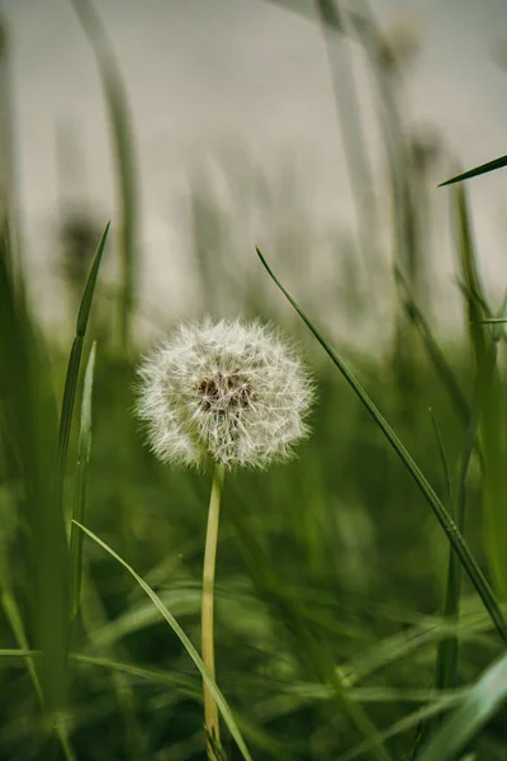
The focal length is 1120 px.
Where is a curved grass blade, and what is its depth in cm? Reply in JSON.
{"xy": [83, 481], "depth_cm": 27.3}
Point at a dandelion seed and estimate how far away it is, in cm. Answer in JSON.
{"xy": [224, 396], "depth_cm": 30.4}
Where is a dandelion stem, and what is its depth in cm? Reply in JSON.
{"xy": [208, 610], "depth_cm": 26.3}
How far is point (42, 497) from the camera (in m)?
0.241
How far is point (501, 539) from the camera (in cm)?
28.5
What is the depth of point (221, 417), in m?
0.303
